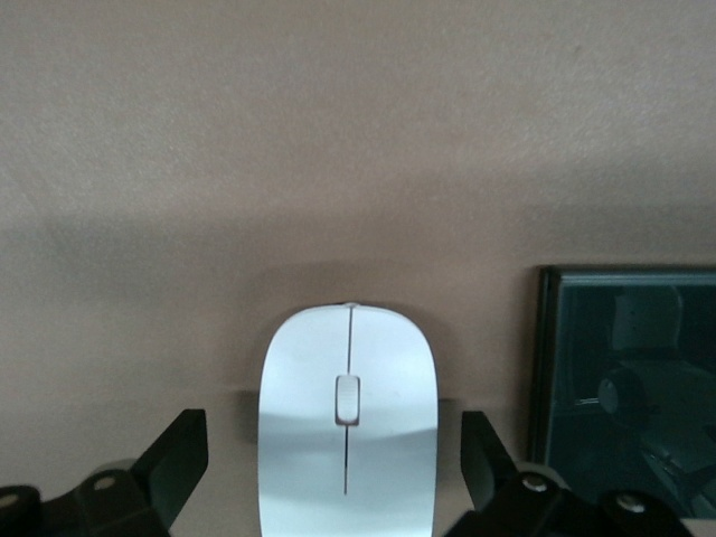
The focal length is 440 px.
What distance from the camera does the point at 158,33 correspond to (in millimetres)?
131

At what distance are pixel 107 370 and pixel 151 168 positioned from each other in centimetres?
7.4

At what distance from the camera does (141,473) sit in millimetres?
114

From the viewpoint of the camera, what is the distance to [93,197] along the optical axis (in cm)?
14.2

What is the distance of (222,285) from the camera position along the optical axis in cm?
14.6

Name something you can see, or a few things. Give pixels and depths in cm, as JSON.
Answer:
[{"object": "phone", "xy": [625, 380], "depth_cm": 13.5}, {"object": "white mouse", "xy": [347, 392], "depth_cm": 13.0}]

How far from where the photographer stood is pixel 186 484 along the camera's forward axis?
0.134 metres

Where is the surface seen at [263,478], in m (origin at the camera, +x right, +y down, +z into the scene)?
(-0.030, 0.064, 0.134)

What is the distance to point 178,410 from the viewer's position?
0.156 metres

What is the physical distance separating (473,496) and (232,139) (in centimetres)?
13.6

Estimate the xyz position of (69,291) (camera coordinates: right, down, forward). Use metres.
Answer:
(-0.101, 0.006, 0.149)

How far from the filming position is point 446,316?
14.5cm

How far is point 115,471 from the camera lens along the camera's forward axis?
11.1cm

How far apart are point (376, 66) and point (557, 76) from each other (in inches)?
2.15
